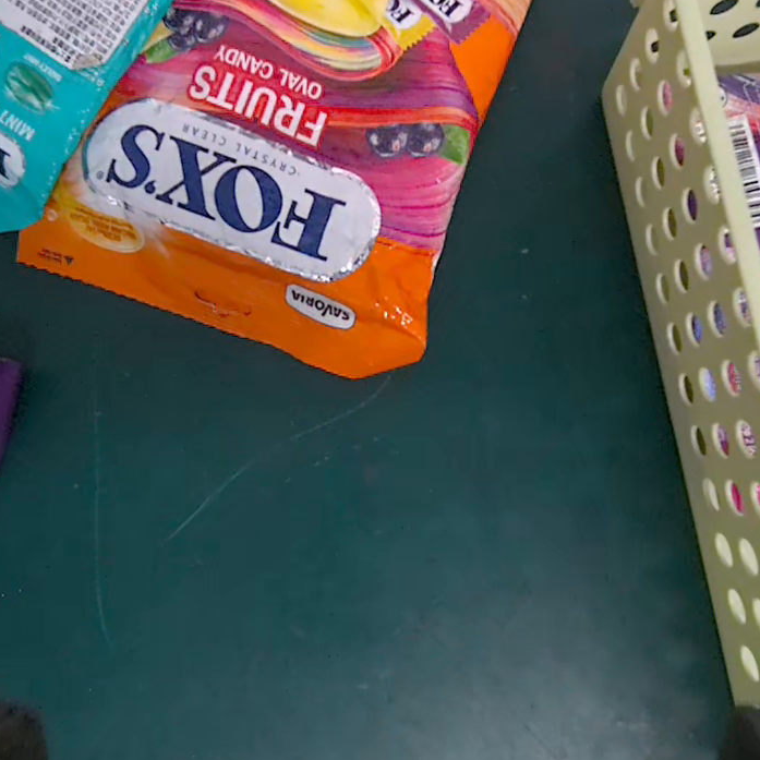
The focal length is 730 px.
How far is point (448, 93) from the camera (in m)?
0.237
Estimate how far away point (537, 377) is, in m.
0.242
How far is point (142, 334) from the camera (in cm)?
24.4
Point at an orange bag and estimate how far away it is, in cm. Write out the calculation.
Position in the image: (260, 180)
Edge pixels: (158, 28), (476, 131)
Span in the image = √((476 − 158)² + (131 − 28)²) = 334 px
Actual span ≈ 10.9 cm
Depth = focal length × actual span ÷ span in the image = 730 × 10.9 ÷ 334 = 23.8 cm
